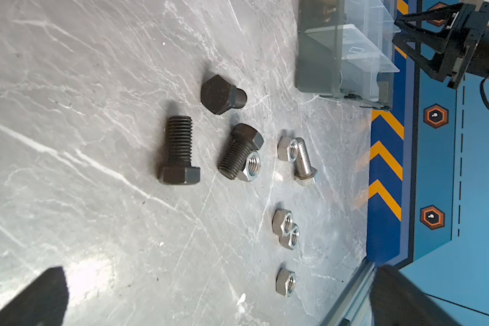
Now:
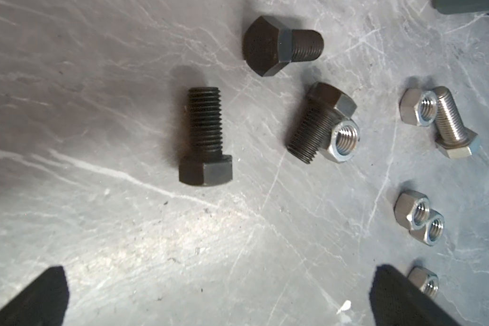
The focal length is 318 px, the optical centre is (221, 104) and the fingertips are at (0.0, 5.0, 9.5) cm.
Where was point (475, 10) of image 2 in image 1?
[315, 92]
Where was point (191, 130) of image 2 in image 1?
[169, 146]
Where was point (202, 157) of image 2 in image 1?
[181, 164]
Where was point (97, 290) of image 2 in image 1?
[88, 274]
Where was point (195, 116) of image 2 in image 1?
[174, 135]
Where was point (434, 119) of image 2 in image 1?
[295, 159]
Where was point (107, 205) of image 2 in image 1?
[106, 200]
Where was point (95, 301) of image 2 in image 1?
[85, 284]
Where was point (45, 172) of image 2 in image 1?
[70, 168]
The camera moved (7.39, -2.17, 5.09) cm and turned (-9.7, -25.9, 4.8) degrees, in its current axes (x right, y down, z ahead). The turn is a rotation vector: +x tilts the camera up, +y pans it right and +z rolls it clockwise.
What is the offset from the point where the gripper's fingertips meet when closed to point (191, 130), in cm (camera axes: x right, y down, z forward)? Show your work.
Same point in image 1: (169, 146)
Lens distortion: small
Without the rotation = (169, 146) rotated by (9.7, 25.9, -4.8) degrees = (317, 90)
Shift in x = 317 - 191 = 126 px
Pixels from centre = 317 - 221 = 96 px
Depth = (focal length * move right - pixels from centre * move ahead) / shift = (318 * 7.39 - 96 * 5.09) / 126 = (2350.02 - 488.64) / 126 = 1861.38 / 126 = 14.8 cm
Right of the camera = (x - centre x) * depth / focal length = (191 - 221) * 14.8 / 318 = -1.4 cm
Down from the camera = (y - centre y) * depth / focal length = (130 - 104) * 14.8 / 318 = 1.2 cm
Offset = (right, down, depth) - fingertips = (-1.4, 1.2, 14.8) - (0.0, 5.0, 9.5) = (-1.4, -3.8, 5.3) cm
If I closed now, would that point be between the fingertips? no
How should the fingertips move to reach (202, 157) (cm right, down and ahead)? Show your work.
Same point in image 1: (181, 164)
Lens distortion: small
Without the rotation = (181, 164) rotated by (9.7, 25.9, -4.8) degrees = (332, 107)
Shift in x = 332 - 202 = 130 px
Pixels from centre = 332 - 221 = 111 px
Depth = (focal length * move right - pixels from centre * move ahead) / shift = (318 * 7.39 - 111 * 5.09) / 130 = (2350.02 - 564.99) / 130 = 1785.03 / 130 = 13.7 cm
Right of the camera: about -0.9 cm
Down from the camera: about 2.1 cm
Offset = (right, down, depth) - fingertips = (-0.9, 2.1, 13.7) - (0.0, 5.0, 9.5) = (-0.9, -2.9, 4.2) cm
If I closed now, would that point be between the fingertips? no
